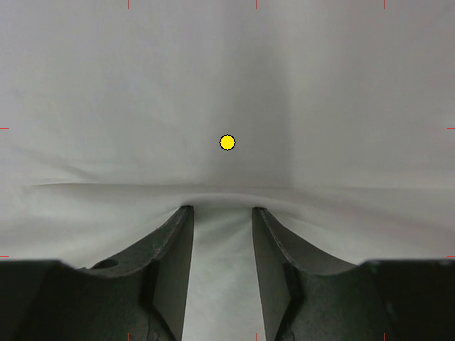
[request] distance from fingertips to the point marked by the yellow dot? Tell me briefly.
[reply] About 1.4 in from the point marked by the yellow dot.
